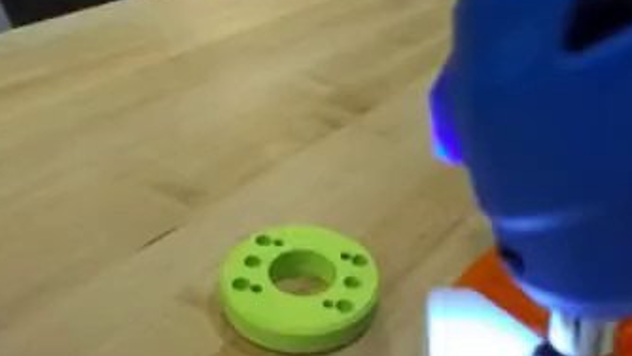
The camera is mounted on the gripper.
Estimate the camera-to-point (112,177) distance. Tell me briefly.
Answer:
Point (112,177) has a depth from the camera of 18 inches.
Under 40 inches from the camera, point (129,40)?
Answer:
yep
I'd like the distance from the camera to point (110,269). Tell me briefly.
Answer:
Relative to the camera, point (110,269) sits at a depth of 16 inches.
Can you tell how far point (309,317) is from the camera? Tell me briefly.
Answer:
Seen from the camera, point (309,317) lies at a depth of 14 inches.
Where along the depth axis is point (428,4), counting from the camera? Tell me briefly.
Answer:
Point (428,4) has a depth from the camera of 30 inches.
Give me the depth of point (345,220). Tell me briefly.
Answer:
The distance between the lens and point (345,220) is 17 inches.
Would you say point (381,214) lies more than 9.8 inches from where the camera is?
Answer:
yep
